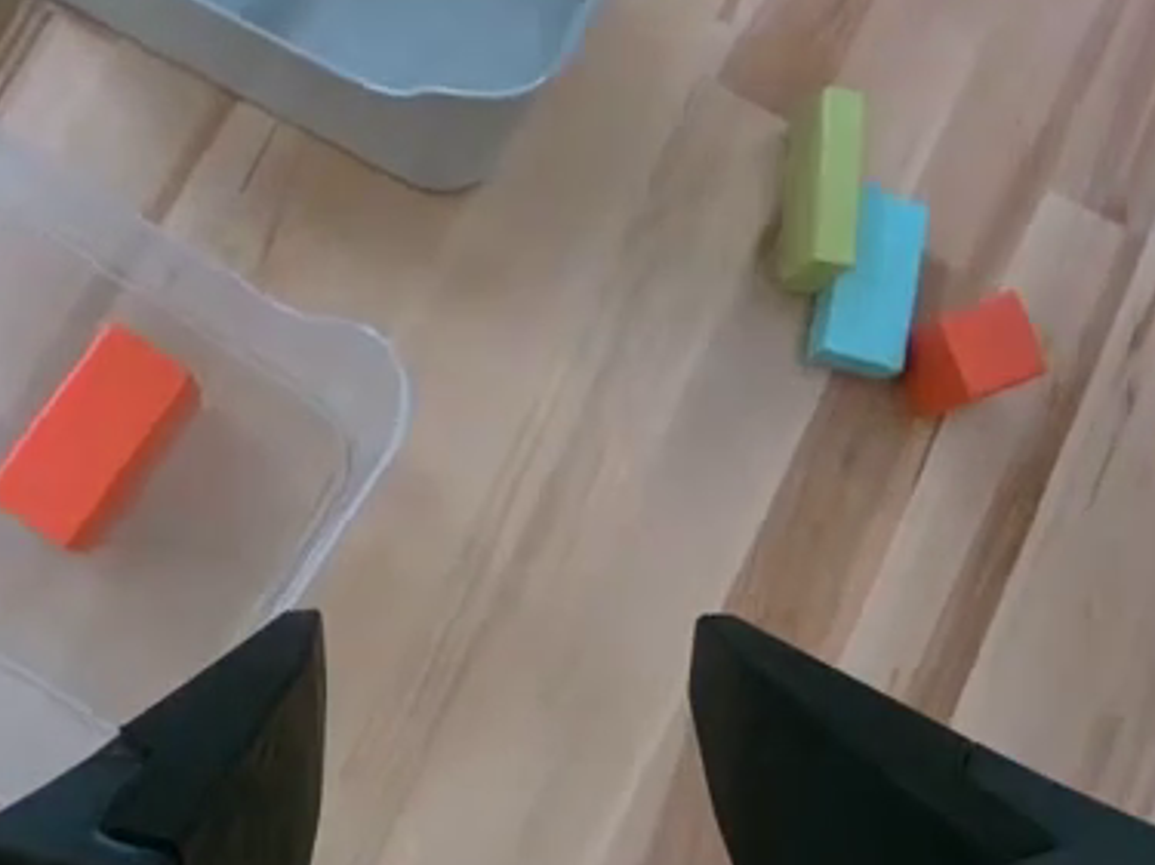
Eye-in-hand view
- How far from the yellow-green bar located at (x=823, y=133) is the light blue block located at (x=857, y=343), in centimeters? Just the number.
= 7.0
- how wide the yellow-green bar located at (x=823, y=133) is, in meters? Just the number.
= 0.026
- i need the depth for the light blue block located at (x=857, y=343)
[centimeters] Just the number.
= 33.5
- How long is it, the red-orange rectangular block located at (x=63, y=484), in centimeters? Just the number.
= 6.1
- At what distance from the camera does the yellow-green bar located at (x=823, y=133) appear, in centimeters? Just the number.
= 33.0
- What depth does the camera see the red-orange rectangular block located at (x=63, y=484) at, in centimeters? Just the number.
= 27.9
